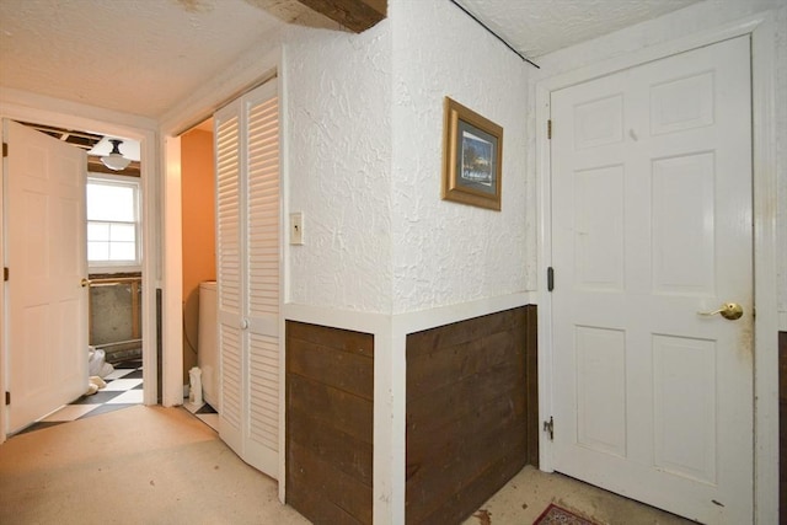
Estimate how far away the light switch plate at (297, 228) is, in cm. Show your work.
Opposite edges: (296, 212), (296, 245)
True size ≈ 14.4 cm
Size in pixels = 245 - 212 = 33 px
Focal length ≈ 370 px
Distance = focal length * true size / size in pixels = 370 * 14.4 / 33 = 161.5 cm
